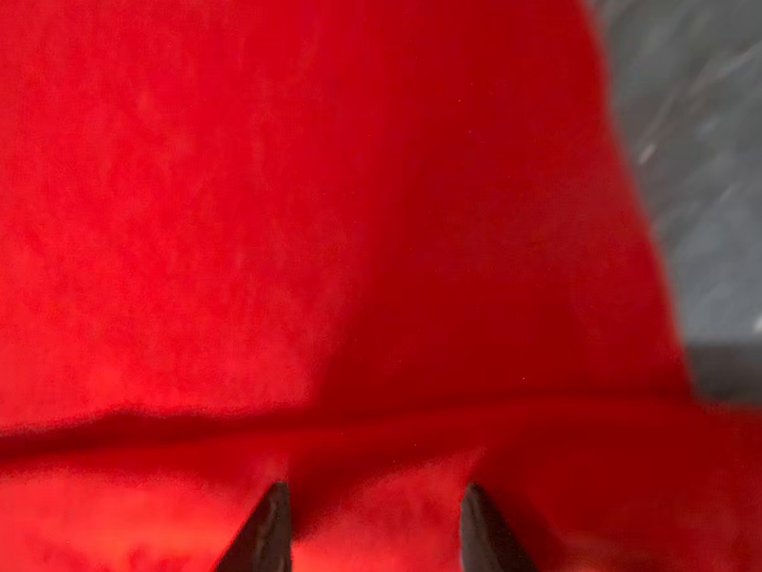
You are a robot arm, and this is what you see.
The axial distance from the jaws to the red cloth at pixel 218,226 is 2.8 centimetres.
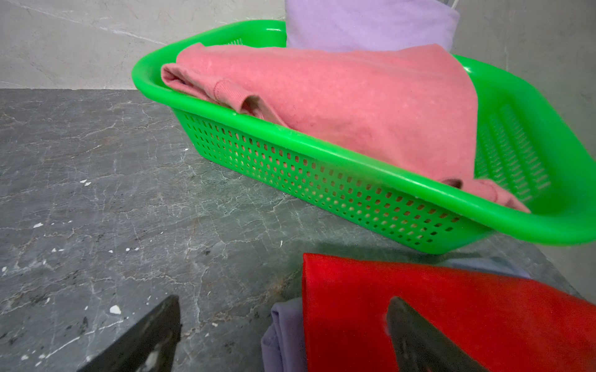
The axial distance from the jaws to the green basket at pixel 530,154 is 9.8 centimetres.
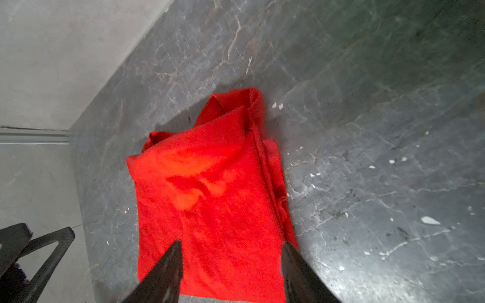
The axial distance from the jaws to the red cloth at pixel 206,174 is 10.7 centimetres.
